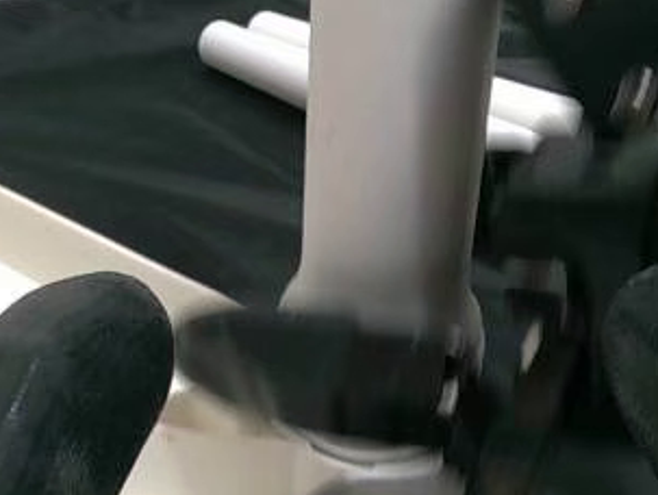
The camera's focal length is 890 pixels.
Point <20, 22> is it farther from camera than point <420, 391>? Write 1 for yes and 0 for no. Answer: 1
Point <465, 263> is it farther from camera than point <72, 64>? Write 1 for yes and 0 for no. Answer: 0
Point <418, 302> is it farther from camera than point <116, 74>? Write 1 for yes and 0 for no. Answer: 0
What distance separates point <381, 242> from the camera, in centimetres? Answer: 19.0
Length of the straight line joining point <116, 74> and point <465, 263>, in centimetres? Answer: 31.2
